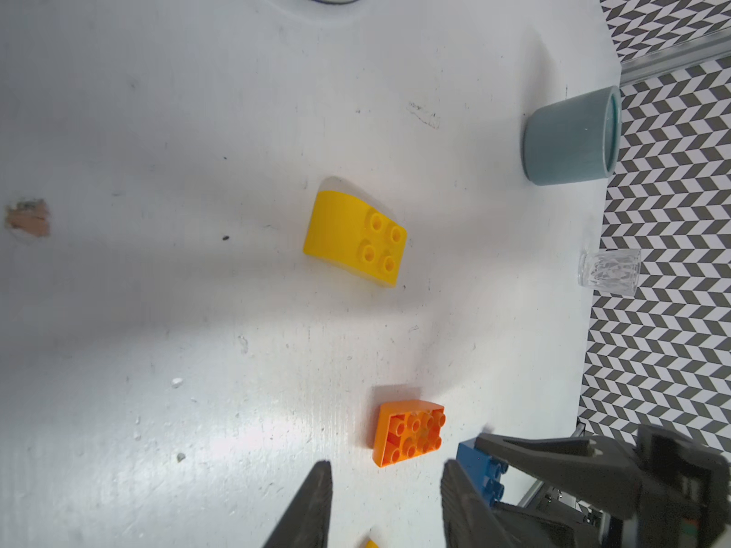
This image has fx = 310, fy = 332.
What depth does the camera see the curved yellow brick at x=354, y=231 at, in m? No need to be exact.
0.16 metres.
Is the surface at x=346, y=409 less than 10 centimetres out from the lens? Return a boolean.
False
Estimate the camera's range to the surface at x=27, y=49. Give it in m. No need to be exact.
0.10 metres.
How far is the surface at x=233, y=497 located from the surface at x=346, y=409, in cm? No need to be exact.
7 centimetres.
